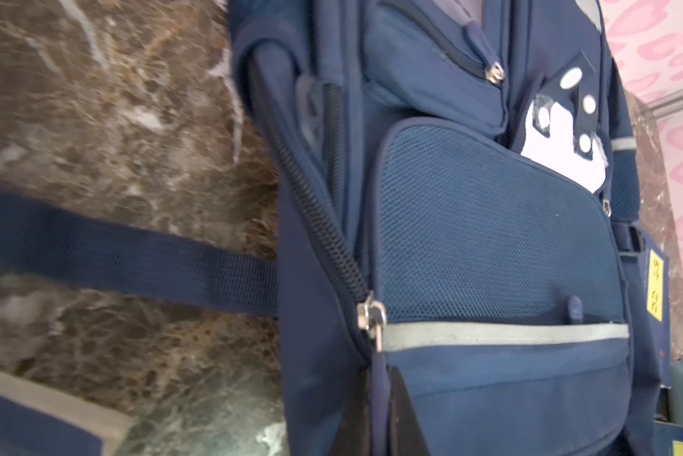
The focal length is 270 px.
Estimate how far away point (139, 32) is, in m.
0.13
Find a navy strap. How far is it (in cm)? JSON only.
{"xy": [86, 252], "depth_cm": 10.8}
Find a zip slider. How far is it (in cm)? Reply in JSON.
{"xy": [475, 36], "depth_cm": 15.5}
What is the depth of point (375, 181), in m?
0.11
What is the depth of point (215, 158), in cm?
13.7
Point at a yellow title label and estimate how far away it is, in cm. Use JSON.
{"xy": [654, 262], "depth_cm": 39.9}
